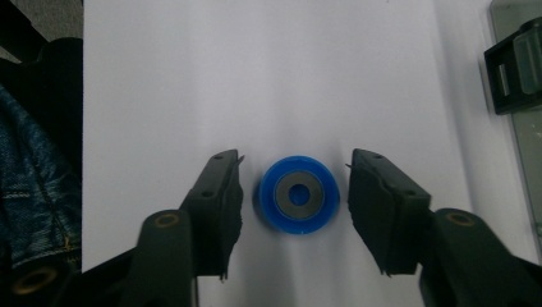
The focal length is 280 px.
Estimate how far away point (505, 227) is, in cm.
11.0
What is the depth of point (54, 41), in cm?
26.3
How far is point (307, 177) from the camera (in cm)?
10.4
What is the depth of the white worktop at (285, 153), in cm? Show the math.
Actual span ~ 17.7 cm
Opposite edges: (83, 153), (515, 153)
Apparent span = 515 - 83 = 432 px
Depth = focal length * actual span / apparent span = 280 * 17.7 / 432 = 11.5 cm
